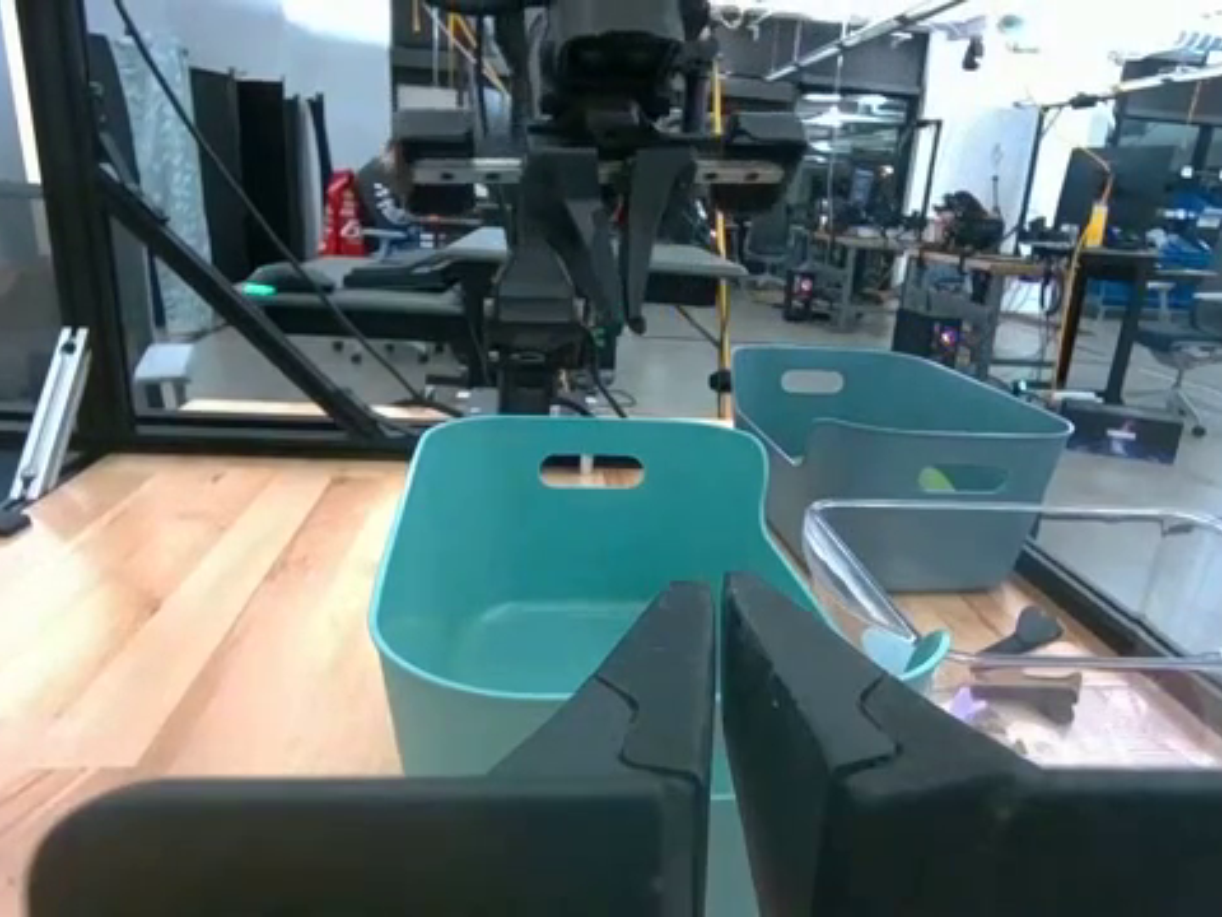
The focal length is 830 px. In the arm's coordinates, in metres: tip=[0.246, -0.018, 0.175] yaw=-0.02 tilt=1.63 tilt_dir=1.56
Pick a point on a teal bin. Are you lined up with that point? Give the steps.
Teal bin: pixel (500, 551)
Where the gripper would land if lowered straight down: below the picture
Offset right in the picture ≈ -0.081 m
Offset up in the picture ≈ 0.346 m
Picture right, in the arm's axes = (cos(yaw), sin(yaw)) = (cos(-0.02), sin(-0.02)) = (1.000, -0.020)
Picture up, in the arm's axes = (-sin(yaw), cos(yaw)) = (0.020, 1.000)
Move = offset right · picture right + offset up · picture up = -0.081 · (1.000, -0.020) + 0.346 · (0.020, 1.000) = (-0.074, 0.348) m
New position = tip + move = (0.246, -0.018) + (-0.074, 0.348) = (0.172, 0.330) m
Distance to move = √((-0.074)² + 0.348²) = 0.356 m
Lined up (within 0.02 m)? 0.356 ≥ 0.02, so no
